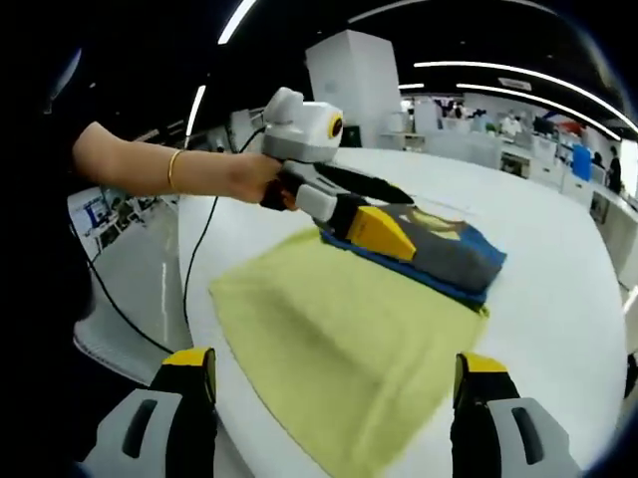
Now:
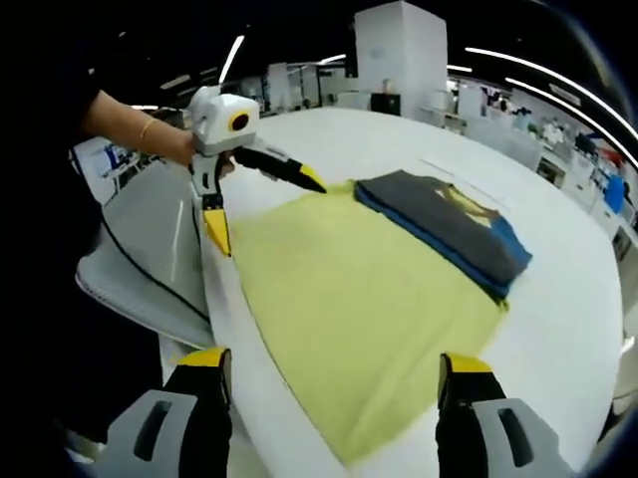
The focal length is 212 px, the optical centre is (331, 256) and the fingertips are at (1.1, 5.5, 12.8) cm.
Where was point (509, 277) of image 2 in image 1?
[485, 283]
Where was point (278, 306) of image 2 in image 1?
[262, 353]
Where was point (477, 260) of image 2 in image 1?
[448, 275]
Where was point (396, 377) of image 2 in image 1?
[387, 401]
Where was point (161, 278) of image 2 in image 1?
[156, 338]
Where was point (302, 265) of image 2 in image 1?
[279, 313]
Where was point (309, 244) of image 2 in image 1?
[284, 291]
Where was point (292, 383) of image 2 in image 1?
[287, 425]
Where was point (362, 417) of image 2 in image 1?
[360, 439]
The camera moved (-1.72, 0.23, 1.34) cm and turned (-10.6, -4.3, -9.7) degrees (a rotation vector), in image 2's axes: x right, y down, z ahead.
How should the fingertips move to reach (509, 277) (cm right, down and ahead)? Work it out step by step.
Match in image 1: (485, 283)
Lens distortion: too large to triangulate
Depth ~ 20.2 cm
Right of the camera ~ 23.2 cm
Down from the camera ~ 2.7 cm
From the fingertips = (right, down, depth) - fingertips = (23.2, 2.7, 20.2) - (1.1, 5.5, 12.8) = (22.1, -2.8, 7.4) cm
Is that point where the fingertips would close? no
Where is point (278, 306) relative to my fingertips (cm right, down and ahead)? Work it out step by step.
Match in image 1: (262, 353)
Lens distortion: too large to triangulate
Depth ~ 21.9 cm
Right of the camera ~ -5.6 cm
Down from the camera ~ 5.4 cm
From the fingertips = (right, down, depth) - fingertips = (-5.6, 5.4, 21.9) - (1.1, 5.5, 12.8) = (-6.7, -0.1, 9.1) cm
Is that point where the fingertips would close? no
